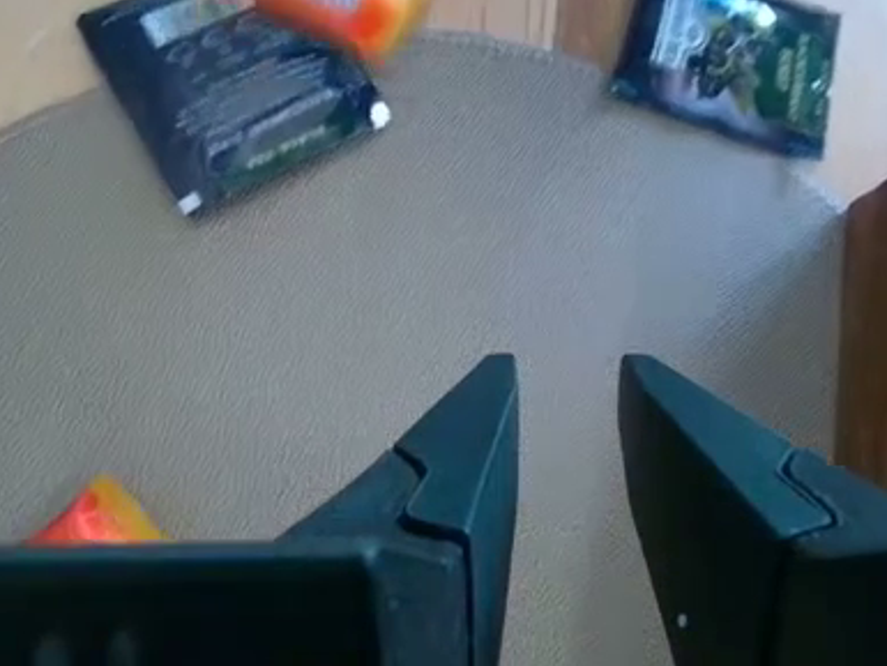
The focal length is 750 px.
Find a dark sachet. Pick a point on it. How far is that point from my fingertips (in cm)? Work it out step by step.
Where the fingertips would meet: pixel (581, 383), depth ~ 10.9 cm
Dark sachet: pixel (729, 47), depth ~ 25.8 cm
Ahead = object depth - fingertip depth = 25.8 - 10.9 = 14.9 cm
Right of the fingertips ~ 6.6 cm
Down from the fingertips ~ -9.1 cm
Distance = sqrt(ahead**2 + right**2 + down**2) = sqrt(14.9**2 + 6.6**2 + (-9.1)**2) = 18.7 cm
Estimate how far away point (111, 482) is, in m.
0.179
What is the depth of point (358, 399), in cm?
19.8
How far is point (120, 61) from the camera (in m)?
0.216
